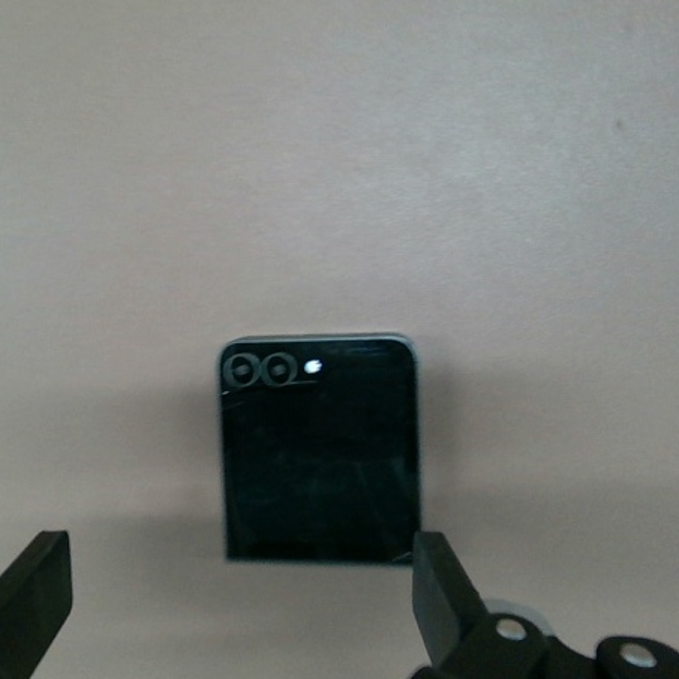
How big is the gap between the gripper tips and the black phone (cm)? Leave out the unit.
5.7

